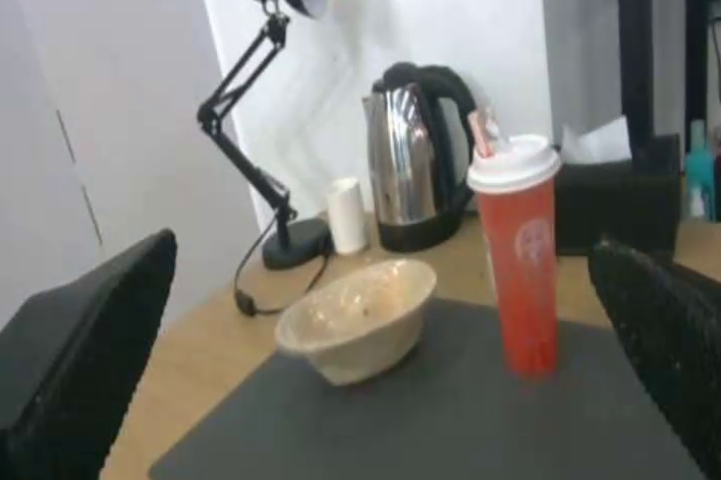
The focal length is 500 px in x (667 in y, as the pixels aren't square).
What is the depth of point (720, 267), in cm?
61.2
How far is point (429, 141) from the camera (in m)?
0.855
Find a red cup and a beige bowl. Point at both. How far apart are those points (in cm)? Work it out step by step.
Red cup: at (513, 188), depth ≈ 47.4 cm
Beige bowl: at (385, 297), depth ≈ 69.0 cm
Gap across the image ≈ 14.1 cm
Depth gap = 69.0 − 47.4 = 21.6 cm
Distance = √(gap across the image² + depth gap²) = √(14.1² + 21.6²) = 25.8 cm
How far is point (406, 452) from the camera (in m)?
0.506
